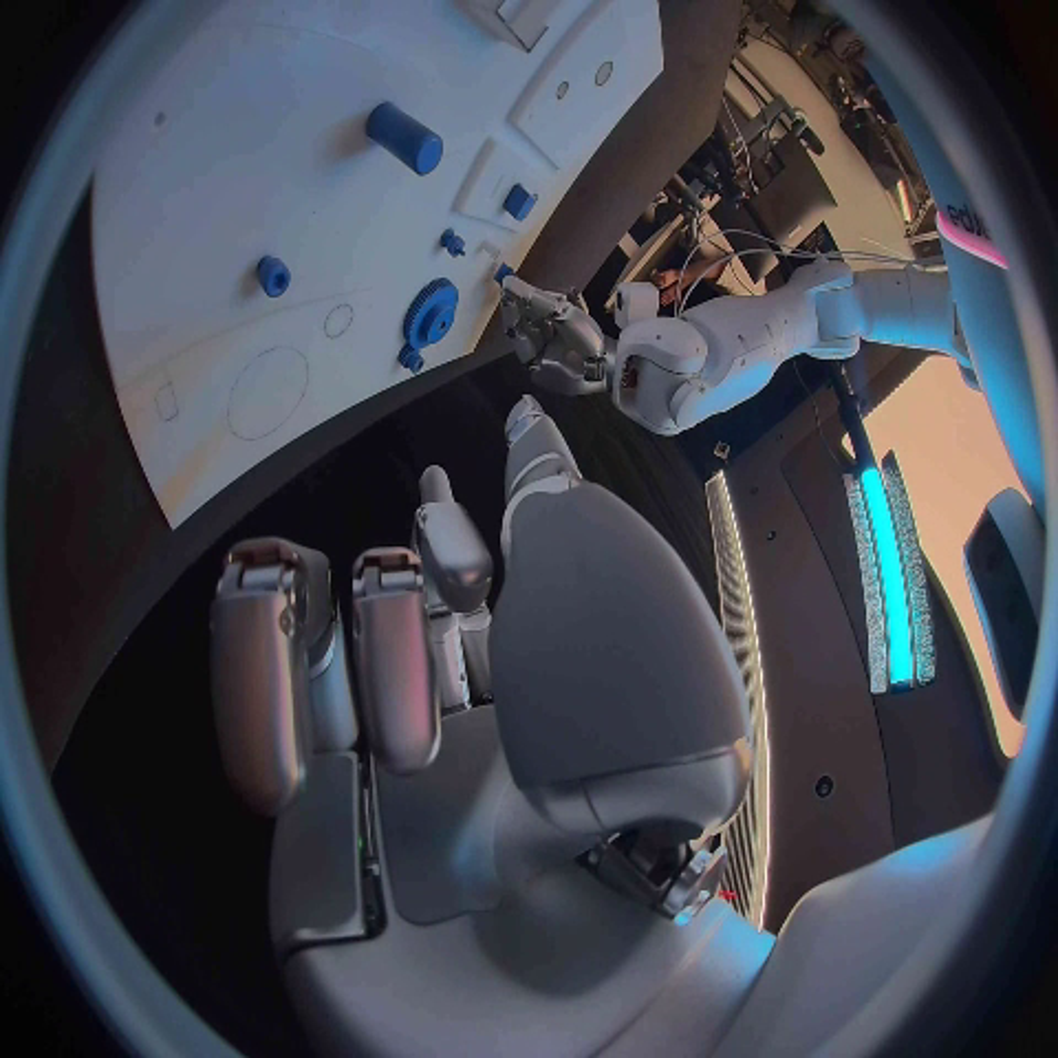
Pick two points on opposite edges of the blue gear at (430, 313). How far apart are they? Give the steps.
Actual size ~ 7.6 cm
Opposite edges: (405, 365), (448, 280)
Size in pixels = sqrt((448 - 405)**2 + (365 - 280)**2) = 95 px
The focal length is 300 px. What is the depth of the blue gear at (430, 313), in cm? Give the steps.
Depth = focal length * actual size / size in pixels = 300 * 7.6 / 95 = 24.0 cm
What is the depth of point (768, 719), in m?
1.008
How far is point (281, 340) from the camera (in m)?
0.131
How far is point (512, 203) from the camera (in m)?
0.194
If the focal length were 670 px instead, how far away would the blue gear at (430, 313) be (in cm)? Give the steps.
Depth = focal length * actual size / size in pixels = 670 * 7.6 / 95 = 53.6 cm
